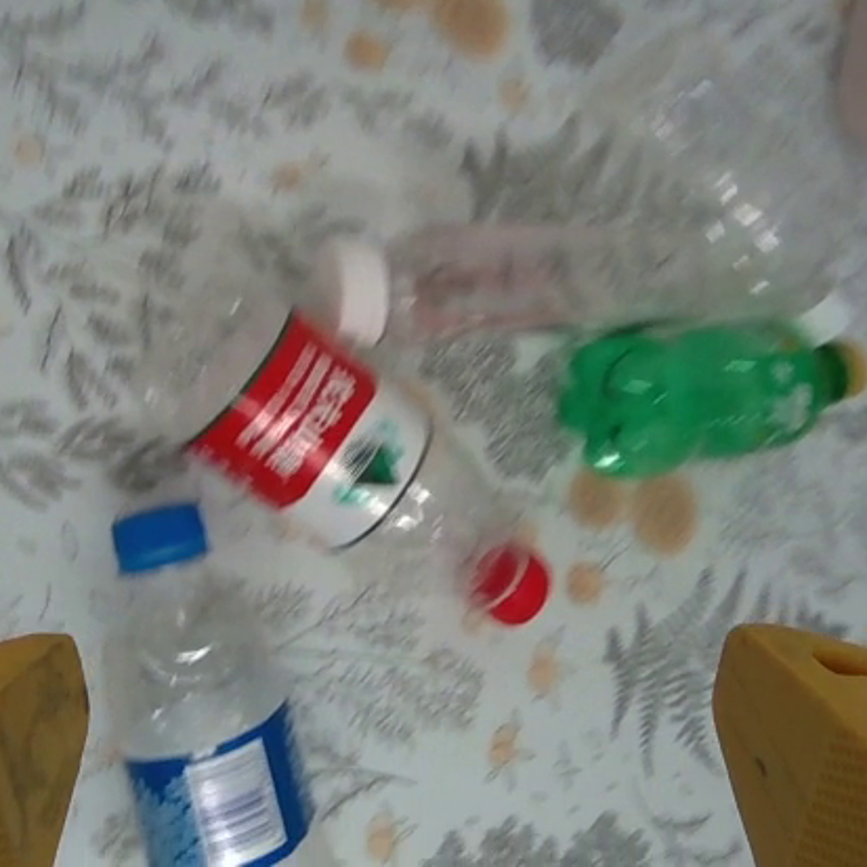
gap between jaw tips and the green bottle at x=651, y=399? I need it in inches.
10.5
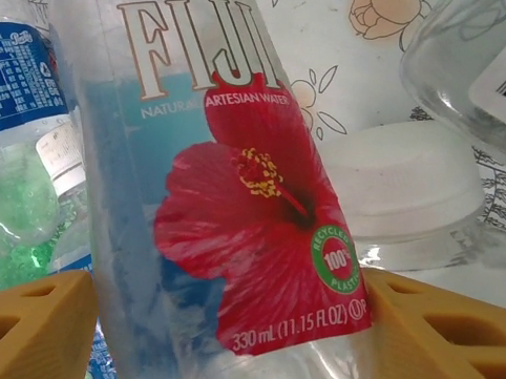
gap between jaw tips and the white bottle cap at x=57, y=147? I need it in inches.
3.1
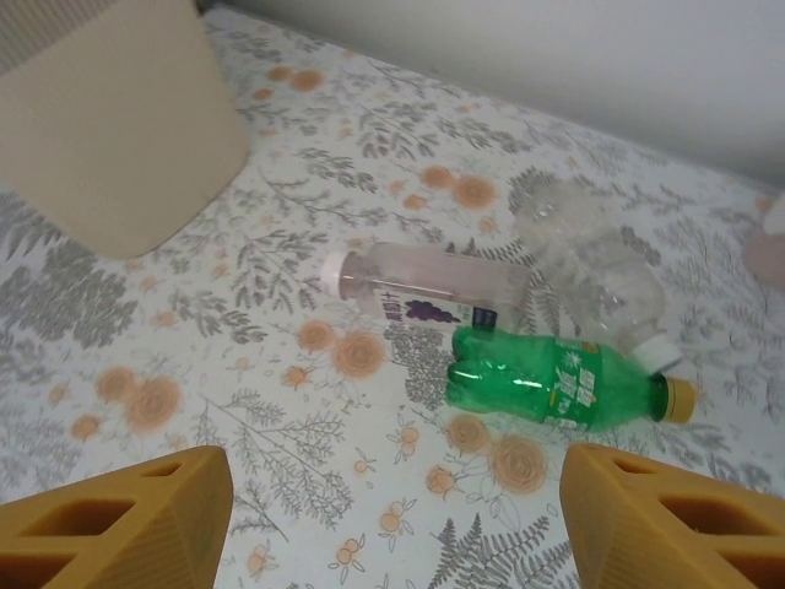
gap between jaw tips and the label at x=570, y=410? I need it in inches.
9.7
